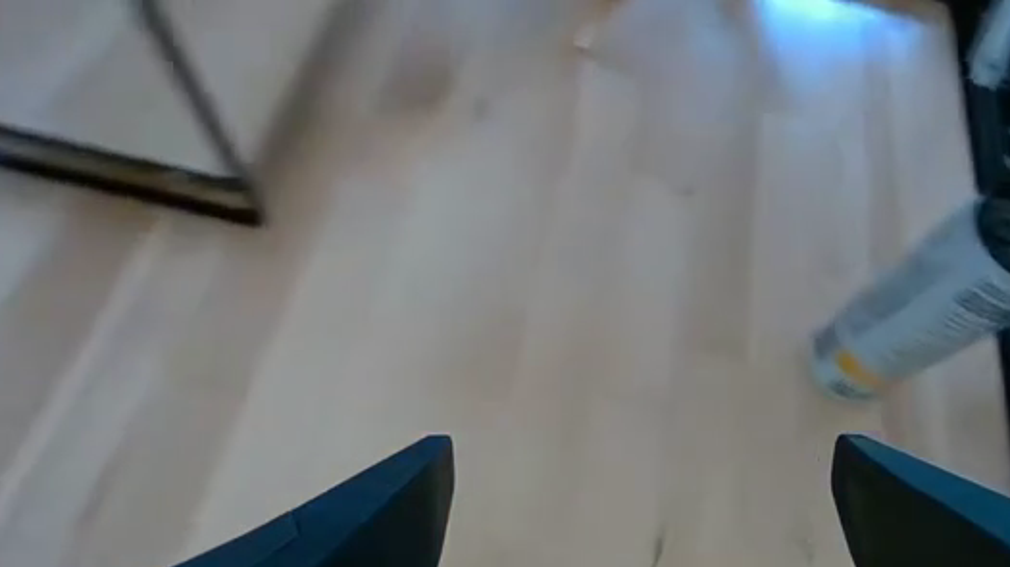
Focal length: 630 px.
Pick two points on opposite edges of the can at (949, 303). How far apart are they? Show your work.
Real size ≈ 5.1 cm
Edges: (912, 250), (974, 338)
Size in pixels = √((974 − 912)² + (338 − 250)²) = 108 px
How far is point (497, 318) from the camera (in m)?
0.38
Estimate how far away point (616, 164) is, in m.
0.45
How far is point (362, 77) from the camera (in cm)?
44.3
